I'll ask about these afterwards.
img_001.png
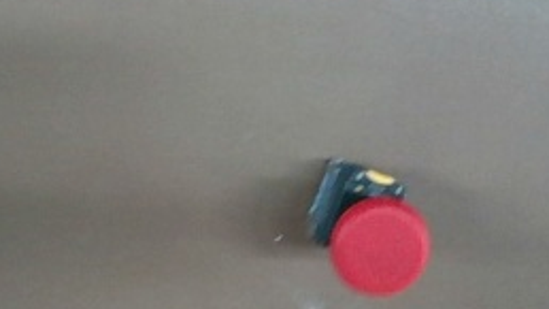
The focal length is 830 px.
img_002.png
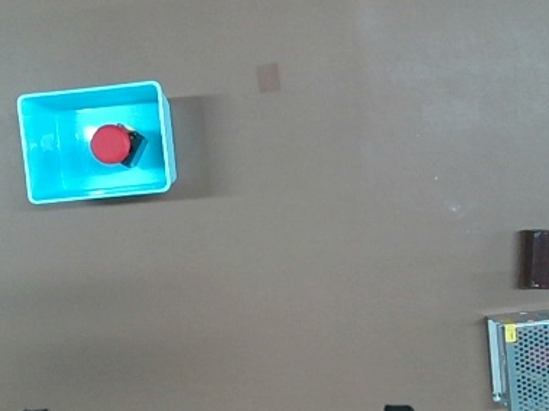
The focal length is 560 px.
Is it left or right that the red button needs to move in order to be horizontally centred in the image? Right
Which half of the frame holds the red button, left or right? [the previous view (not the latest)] Right
